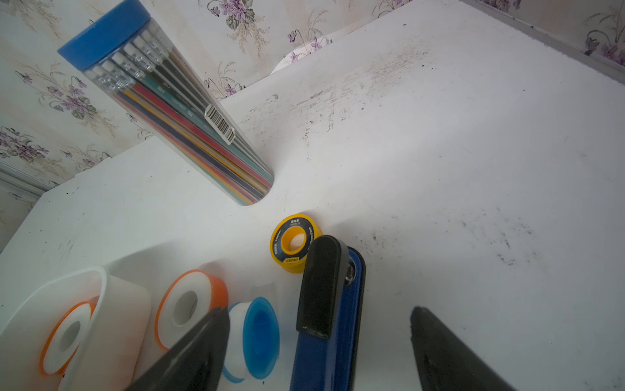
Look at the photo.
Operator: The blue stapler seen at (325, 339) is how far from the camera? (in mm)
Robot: The camera depth at the blue stapler seen at (325, 339) is 140 millimeters.
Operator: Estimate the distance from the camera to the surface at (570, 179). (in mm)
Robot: From where the picture was taken, the surface at (570, 179) is about 181 millimeters away.
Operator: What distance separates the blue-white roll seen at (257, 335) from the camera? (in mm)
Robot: Seen from the camera, the blue-white roll seen at (257, 335) lies at a depth of 173 millimeters.
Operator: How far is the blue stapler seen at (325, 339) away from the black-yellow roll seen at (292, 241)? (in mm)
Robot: Measured point to point, the blue stapler seen at (325, 339) and the black-yellow roll seen at (292, 241) are 106 millimeters apart.
